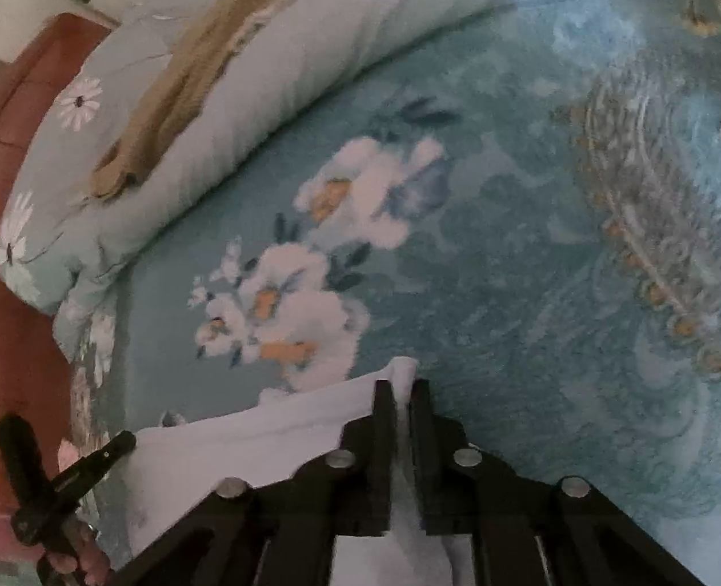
### Estimate depth: the tan garment at (199, 73). (Unit: mm)
The range from the camera to the tan garment at (199, 73) is 271 mm.

### So how far away from us is point (652, 523) in this picture in mm?
The depth at point (652, 523) is 69 mm.

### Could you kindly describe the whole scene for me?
A teal bed cover with large white flowers and an ornate pattern fills most of the view, and a pale quilt with daisies is bunched up at the upper left with a tan piece of fabric on top. In the foreground, black gripper jaws hold a white cloth, and another black tool at the left holds its corner, with some fingers visible beside it. A reddish-brown surface can be seen along the left edge.

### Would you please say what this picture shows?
The picture shows black grippers holding a white cloth over a bed with a teal, flower-patterned cover.

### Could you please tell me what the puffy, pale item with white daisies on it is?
A quilt or duvet.

### hey which is further back, the bedspread at (571, 250) or the duvet at (342, 33)
Comparing how far the bedspread at (571, 250) and the duvet at (342, 33) are from the camera, the farther is the duvet.

